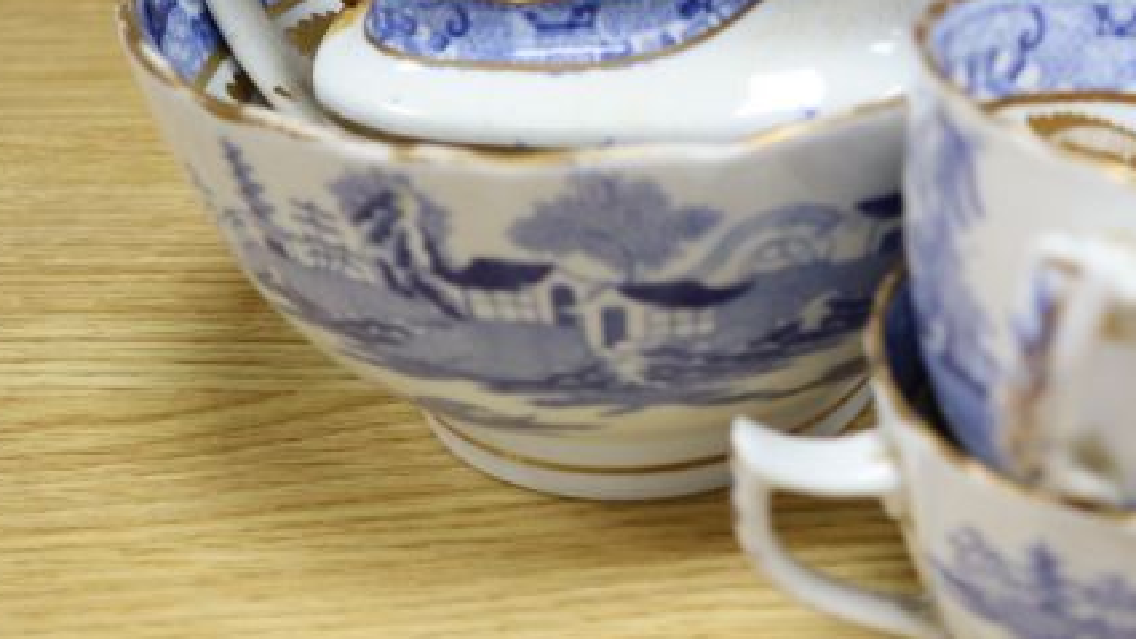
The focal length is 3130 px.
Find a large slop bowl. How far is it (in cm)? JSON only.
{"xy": [559, 244], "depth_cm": 47.8}
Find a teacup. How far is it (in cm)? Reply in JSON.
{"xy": [1134, 586], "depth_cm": 43.5}
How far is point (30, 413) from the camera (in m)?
0.565
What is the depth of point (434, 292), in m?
0.484
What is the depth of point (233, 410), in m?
0.564
